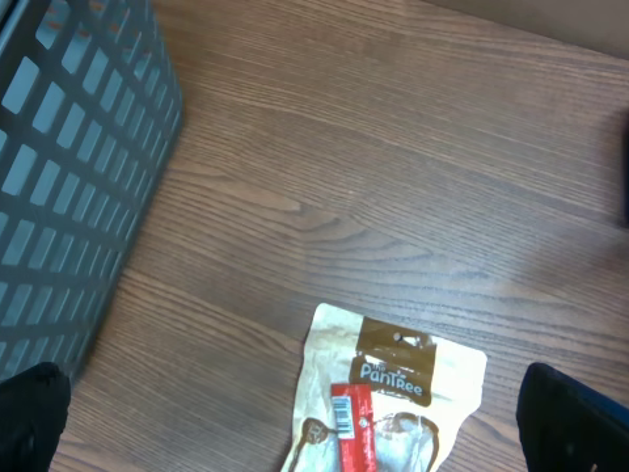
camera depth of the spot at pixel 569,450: 8cm
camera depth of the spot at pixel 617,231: 41cm
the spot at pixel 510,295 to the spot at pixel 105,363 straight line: 38cm
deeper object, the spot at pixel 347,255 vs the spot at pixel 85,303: the spot at pixel 347,255
